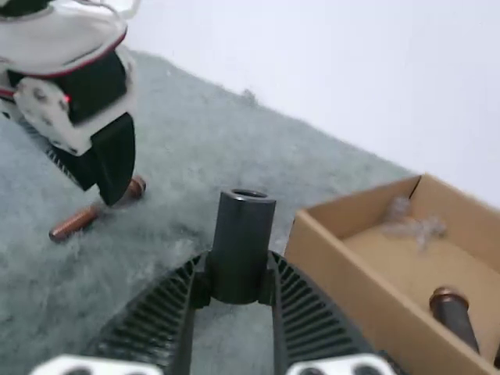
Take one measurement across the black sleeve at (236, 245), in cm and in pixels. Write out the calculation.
True size ~ 1.9 cm
Edges: (213, 242), (268, 251)
Size in the image = sqrt((268 - 213)**2 + (251 - 242)**2) = 56 px
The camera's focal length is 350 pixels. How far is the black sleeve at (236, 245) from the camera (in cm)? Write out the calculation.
Distance from the camera = focal length * true size / size in the image = 350 * 1.9 / 56 = 11.9 cm
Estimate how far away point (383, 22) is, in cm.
39.8
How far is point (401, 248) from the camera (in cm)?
27.0
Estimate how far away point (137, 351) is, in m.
0.078
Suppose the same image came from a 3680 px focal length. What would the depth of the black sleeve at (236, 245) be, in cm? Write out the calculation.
Distance from the camera = focal length * true size / size in the image = 3680 * 1.9 / 56 = 124.9 cm
